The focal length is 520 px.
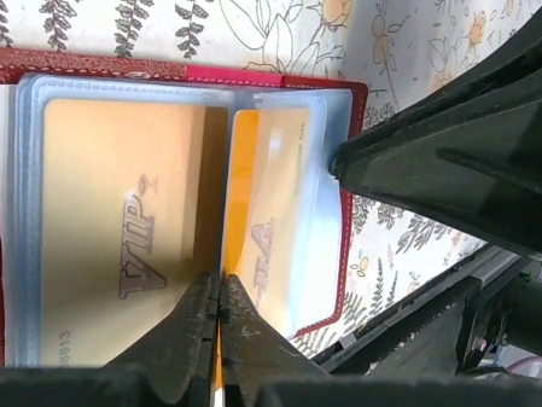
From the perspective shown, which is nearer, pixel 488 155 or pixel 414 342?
pixel 488 155

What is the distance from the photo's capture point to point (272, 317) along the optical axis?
0.201 metres

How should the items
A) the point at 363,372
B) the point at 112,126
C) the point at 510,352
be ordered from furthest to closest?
the point at 510,352 > the point at 363,372 > the point at 112,126

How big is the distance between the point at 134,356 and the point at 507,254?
1.485 feet

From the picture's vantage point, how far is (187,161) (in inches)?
5.82

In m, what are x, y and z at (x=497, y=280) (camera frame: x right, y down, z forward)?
(0.187, 0.065, 0.446)

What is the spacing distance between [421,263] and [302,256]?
14.3 centimetres

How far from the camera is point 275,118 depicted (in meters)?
0.173

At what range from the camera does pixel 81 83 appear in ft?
0.382

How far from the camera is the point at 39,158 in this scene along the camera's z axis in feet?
0.370

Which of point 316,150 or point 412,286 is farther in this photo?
point 412,286

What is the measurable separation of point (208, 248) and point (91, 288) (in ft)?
0.138

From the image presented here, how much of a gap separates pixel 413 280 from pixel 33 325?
245 millimetres

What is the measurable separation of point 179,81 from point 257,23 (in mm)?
36

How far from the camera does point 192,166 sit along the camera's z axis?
15.0 centimetres

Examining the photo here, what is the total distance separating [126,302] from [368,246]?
0.149m

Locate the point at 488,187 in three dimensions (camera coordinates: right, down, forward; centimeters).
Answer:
(7.7, -0.5, 19.1)

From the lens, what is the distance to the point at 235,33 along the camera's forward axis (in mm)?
156

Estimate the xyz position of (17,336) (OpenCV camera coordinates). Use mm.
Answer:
(-61, 32, 119)

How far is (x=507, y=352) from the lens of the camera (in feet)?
1.653

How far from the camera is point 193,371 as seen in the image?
77 mm

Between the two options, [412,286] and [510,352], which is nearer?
[412,286]

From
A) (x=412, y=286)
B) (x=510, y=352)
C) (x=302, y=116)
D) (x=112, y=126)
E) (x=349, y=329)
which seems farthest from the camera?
(x=510, y=352)
